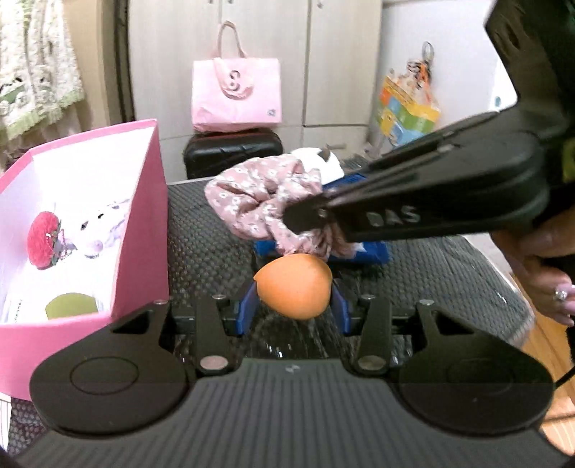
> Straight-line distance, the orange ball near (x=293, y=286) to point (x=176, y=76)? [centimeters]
Roughly 99.9 centimeters.
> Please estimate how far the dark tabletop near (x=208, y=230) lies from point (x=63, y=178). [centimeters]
Roughly 23.1 centimeters.
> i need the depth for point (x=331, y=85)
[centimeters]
Roughly 104.3 centimeters.
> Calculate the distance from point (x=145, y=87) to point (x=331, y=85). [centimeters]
Roughly 76.5 centimeters.
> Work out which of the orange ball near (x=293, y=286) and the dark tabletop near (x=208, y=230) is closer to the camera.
The orange ball.
